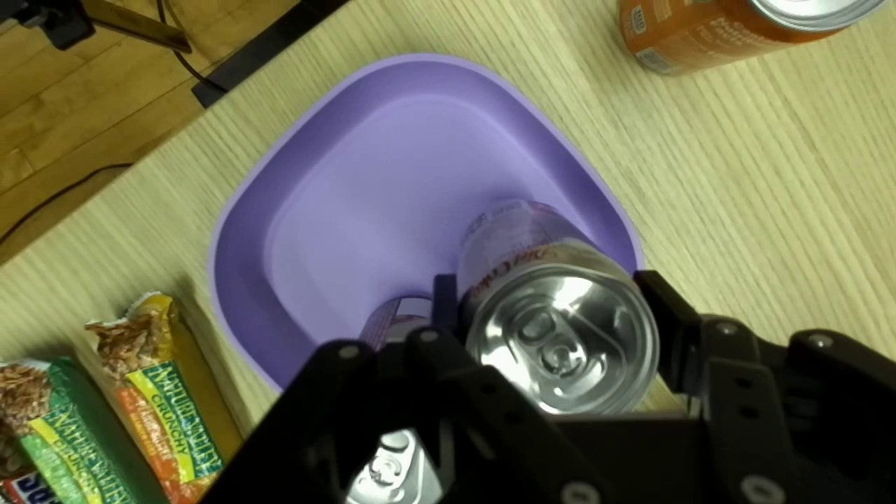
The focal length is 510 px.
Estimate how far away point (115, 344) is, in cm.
26.3
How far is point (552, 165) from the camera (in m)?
0.252
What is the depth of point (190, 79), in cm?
95.9
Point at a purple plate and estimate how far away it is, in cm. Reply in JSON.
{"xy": [424, 142], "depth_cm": 25.5}
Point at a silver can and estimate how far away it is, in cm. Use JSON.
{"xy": [555, 310], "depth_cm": 14.6}
